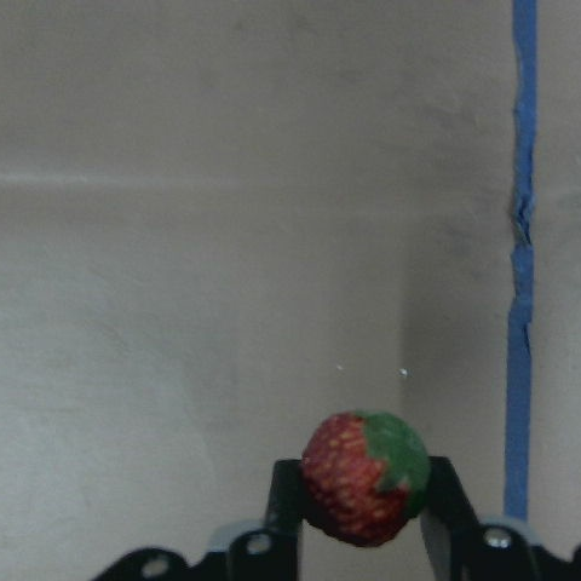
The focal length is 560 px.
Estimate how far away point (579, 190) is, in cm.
22.8
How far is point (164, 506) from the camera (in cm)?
22.7
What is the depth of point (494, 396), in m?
0.23
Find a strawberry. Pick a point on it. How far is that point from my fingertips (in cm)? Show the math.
Where the fingertips would meet: pixel (361, 494), depth ≈ 16.0 cm
Strawberry: pixel (363, 460), depth ≈ 13.6 cm
Ahead = object depth − fingertip depth = 13.6 − 16.0 = -2.4 cm
Right of the fingertips ≈ -0.1 cm
Down from the fingertips ≈ -1.7 cm
Total distance = √(ahead² + right² + down²) = √((-2.4)² + (-0.1)² + (-1.7)²) = 2.9 cm
